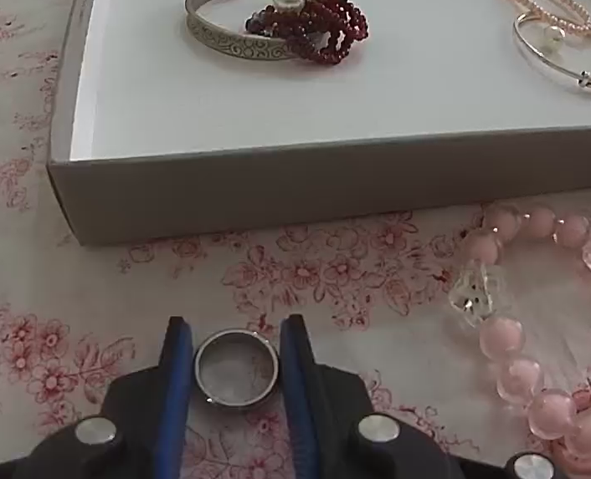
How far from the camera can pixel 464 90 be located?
0.198 metres

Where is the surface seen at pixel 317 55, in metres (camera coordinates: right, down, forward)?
(0.010, -0.072, 0.192)

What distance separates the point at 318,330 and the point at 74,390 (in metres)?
0.065

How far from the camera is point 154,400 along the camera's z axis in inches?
3.44

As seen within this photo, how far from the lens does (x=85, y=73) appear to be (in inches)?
6.25

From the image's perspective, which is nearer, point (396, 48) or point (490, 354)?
point (490, 354)

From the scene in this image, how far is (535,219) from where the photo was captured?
158 mm

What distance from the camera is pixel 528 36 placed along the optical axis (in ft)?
0.766

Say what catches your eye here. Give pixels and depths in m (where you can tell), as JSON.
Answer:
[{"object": "pink bead bracelet", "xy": [515, 332]}, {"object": "silver metal ring", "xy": [237, 366]}, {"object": "shallow grey cardboard tray", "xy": [407, 180], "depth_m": 0.143}]

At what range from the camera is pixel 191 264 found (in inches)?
5.60

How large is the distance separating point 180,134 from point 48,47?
3.65 inches

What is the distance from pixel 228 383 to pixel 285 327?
0.071 ft

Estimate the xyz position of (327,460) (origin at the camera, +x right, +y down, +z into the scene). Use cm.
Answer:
(0.6, 3.5, 7.5)

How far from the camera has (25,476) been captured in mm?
62

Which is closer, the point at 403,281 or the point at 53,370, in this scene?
the point at 53,370

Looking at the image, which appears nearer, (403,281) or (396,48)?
(403,281)

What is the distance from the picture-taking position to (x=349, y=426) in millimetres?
83

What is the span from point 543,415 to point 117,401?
0.343 ft
